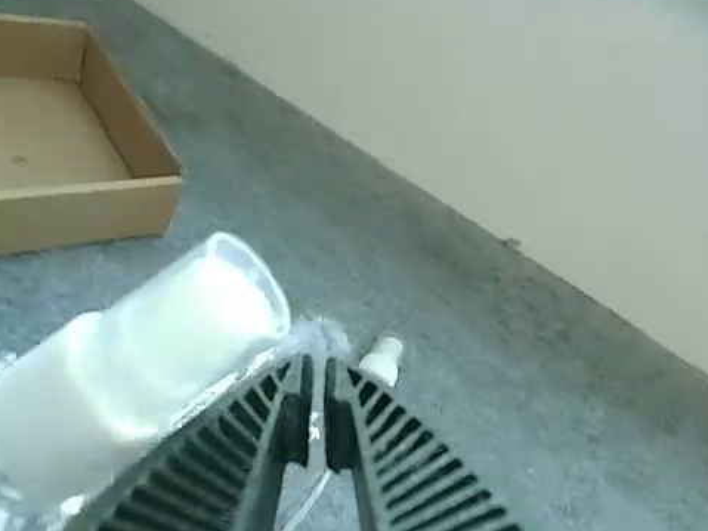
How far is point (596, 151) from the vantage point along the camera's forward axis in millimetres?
455

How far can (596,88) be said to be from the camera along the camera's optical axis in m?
0.434

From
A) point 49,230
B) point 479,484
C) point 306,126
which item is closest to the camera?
point 479,484

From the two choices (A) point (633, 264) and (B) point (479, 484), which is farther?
(A) point (633, 264)

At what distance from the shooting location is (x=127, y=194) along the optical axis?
1.106 feet

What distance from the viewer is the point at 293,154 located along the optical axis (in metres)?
0.487

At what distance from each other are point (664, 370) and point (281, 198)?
29.9 centimetres

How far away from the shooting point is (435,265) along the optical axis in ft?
1.514

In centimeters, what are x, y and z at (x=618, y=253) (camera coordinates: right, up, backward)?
(19.3, 0.9, -48.4)

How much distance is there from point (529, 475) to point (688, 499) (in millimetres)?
113

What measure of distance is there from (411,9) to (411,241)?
0.161 m

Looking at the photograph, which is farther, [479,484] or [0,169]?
[0,169]

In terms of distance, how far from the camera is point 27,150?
0.381 meters

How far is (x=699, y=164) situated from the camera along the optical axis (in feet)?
1.418

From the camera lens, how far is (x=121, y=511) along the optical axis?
0.286 ft

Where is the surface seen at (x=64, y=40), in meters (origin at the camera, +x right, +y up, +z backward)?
(-0.180, 0.140, -0.416)

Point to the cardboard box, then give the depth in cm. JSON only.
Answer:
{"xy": [124, 213], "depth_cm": 34.7}
